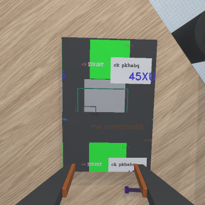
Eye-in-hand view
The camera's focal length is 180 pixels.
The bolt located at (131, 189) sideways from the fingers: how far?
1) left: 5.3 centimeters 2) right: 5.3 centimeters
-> 2)
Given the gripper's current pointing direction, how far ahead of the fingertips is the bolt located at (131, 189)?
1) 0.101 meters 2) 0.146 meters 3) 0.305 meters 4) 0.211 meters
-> 4)
